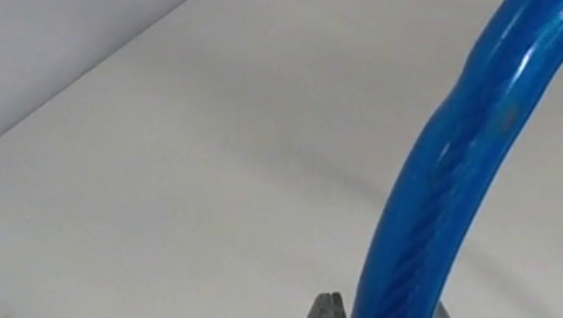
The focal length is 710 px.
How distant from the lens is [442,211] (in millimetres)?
91

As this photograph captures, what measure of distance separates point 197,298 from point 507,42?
506mm

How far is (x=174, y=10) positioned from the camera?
2.709 feet

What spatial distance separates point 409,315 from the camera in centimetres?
9.6

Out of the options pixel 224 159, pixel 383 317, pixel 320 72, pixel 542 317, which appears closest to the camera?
pixel 383 317

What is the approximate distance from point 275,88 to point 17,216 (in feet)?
0.849

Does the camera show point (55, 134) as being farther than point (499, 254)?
Yes

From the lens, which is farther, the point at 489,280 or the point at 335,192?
the point at 335,192

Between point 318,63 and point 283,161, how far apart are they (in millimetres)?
130

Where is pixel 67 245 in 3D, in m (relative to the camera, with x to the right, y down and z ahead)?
(-0.176, 0.075, 0.630)

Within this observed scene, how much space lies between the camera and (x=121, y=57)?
78.6 cm

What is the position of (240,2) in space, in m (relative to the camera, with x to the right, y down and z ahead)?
(-0.040, -0.170, 0.819)

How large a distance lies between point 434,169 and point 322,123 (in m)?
0.583

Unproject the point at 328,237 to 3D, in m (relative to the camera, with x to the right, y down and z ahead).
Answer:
(0.040, 0.065, 0.584)

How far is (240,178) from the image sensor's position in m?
0.644

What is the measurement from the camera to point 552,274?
1.708 ft

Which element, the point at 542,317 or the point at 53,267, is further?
the point at 53,267

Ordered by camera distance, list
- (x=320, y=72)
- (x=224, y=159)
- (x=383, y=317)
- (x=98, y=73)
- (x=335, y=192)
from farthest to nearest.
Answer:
1. (x=98, y=73)
2. (x=320, y=72)
3. (x=224, y=159)
4. (x=335, y=192)
5. (x=383, y=317)

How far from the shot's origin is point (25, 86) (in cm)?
74.6

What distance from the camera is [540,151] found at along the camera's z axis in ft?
1.977

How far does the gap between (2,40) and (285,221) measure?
1.045 ft

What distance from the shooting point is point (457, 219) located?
9.2 centimetres

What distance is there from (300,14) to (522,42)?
0.714m
